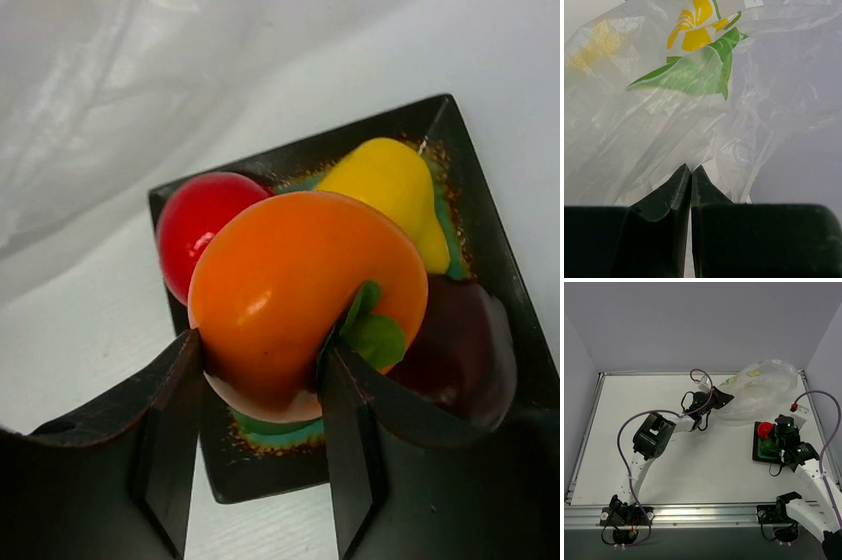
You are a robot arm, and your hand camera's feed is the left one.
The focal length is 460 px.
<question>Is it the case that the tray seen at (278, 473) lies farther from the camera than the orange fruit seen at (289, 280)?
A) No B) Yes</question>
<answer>B)</answer>
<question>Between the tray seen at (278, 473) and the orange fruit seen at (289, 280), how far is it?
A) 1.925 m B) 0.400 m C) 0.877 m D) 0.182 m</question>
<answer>D)</answer>
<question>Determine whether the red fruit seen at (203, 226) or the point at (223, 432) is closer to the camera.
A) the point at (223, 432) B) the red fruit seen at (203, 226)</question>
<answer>B)</answer>
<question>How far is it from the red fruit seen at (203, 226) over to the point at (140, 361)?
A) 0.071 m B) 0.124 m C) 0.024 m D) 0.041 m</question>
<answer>B)</answer>
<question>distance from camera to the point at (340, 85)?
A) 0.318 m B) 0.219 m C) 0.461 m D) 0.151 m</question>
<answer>A)</answer>
